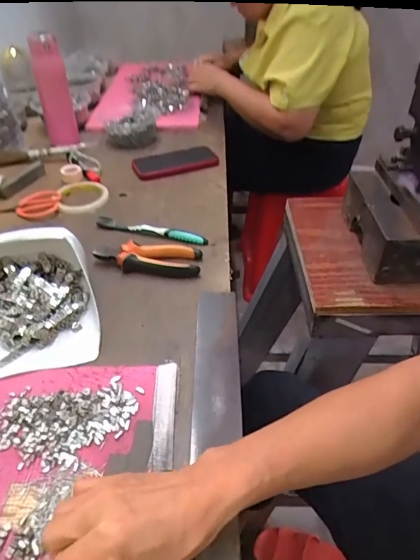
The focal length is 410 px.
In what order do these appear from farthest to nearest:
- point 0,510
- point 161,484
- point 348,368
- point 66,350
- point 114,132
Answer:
point 114,132
point 348,368
point 66,350
point 0,510
point 161,484

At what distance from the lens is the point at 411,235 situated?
1.865 feet

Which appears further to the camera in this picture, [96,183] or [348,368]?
[96,183]

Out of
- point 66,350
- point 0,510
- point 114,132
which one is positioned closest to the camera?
point 0,510

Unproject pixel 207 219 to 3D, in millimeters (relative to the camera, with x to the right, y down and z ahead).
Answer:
(-4, -101, 689)

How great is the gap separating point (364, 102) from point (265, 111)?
1.230ft

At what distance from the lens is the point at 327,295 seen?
595mm

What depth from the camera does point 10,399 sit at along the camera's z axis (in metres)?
0.42

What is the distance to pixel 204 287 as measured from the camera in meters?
0.55

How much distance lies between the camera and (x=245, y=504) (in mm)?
296

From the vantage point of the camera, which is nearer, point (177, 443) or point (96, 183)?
point (177, 443)

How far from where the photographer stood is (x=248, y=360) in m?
1.08

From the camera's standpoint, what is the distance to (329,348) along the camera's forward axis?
0.63 m

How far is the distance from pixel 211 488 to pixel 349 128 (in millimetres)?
1184

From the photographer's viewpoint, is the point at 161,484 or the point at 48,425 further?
the point at 48,425

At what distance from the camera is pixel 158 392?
42.3cm

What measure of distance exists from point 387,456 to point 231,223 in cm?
152.6

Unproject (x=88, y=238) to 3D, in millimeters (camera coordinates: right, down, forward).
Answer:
(-198, -67, 670)

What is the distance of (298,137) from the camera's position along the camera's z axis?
1.10 metres

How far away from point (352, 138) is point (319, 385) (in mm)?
916

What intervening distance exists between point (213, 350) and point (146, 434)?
0.397ft

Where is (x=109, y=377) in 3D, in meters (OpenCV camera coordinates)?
(-0.107, 0.103, 0.437)

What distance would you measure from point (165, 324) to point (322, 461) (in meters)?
0.25
